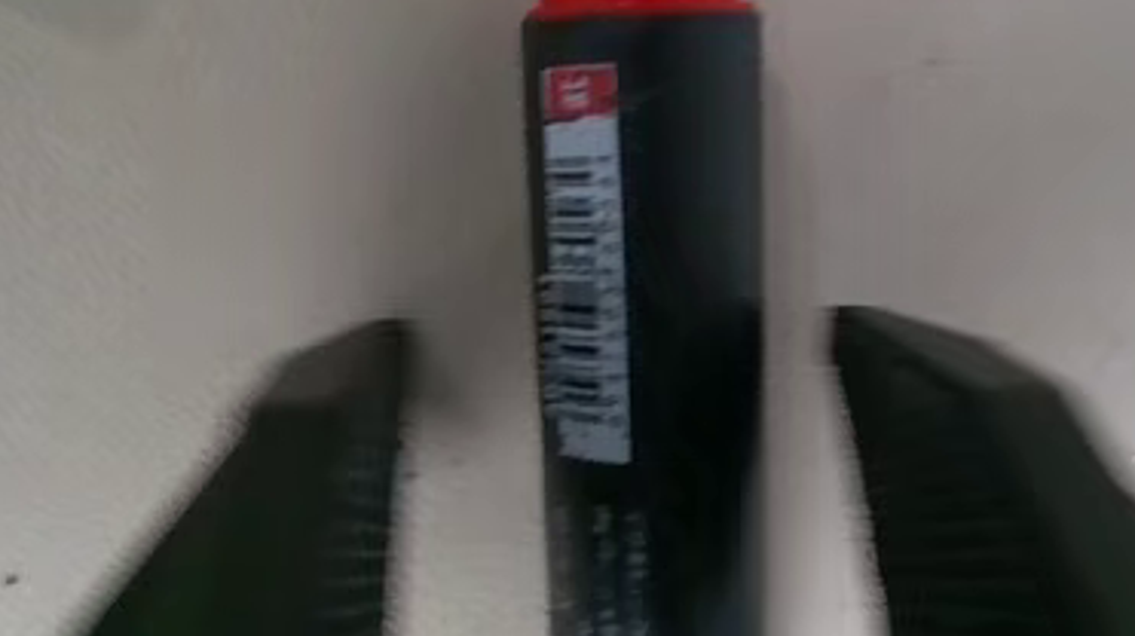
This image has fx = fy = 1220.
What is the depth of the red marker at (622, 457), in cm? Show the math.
True size ≈ 1.6 cm
Edges: (545, 458), (759, 456)
Size in pixels = √((759 - 545)² + (458 - 456)²) = 214 px
Distance from the camera = focal length · true size / size in pixels = 1220 · 1.6 / 214 = 9.1 cm
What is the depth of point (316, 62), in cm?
9.6
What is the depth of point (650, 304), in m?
0.089
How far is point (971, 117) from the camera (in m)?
0.103
